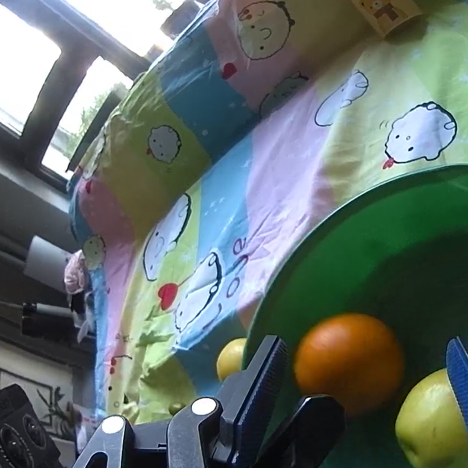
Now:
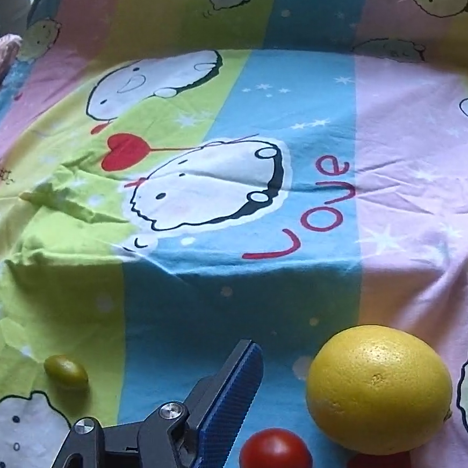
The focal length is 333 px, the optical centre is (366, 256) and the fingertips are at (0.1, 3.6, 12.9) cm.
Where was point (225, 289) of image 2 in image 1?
[205, 346]
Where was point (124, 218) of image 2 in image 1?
[173, 332]
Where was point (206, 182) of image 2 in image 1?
[195, 294]
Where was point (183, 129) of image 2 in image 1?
[187, 263]
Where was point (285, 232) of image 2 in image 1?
[218, 306]
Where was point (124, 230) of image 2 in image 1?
[173, 338]
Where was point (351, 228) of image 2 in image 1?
[241, 286]
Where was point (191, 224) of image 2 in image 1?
[190, 321]
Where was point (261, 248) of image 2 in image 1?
[208, 321]
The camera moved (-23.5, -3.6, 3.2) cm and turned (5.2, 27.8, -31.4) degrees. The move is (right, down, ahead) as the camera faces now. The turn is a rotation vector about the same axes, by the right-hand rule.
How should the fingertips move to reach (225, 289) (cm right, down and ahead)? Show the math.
Same point in image 1: (205, 346)
Lens distortion: too large to triangulate
Estimated depth ≈ 14.0 cm
Right of the camera ≈ -6.4 cm
Down from the camera ≈ 1.5 cm
From the fingertips = (right, down, depth) - fingertips = (-6.4, 1.5, 14.0) - (0.1, 3.6, 12.9) = (-6.5, -2.1, 1.1) cm
Between the fingers? no
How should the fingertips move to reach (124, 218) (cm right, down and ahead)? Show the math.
Same point in image 1: (173, 332)
Lens distortion: too large to triangulate
Estimated depth ≈ 15.6 cm
Right of the camera ≈ -14.2 cm
Down from the camera ≈ -2.2 cm
From the fingertips = (right, down, depth) - fingertips = (-14.2, -2.2, 15.6) - (0.1, 3.6, 12.9) = (-14.3, -5.8, 2.7) cm
Between the fingers? no
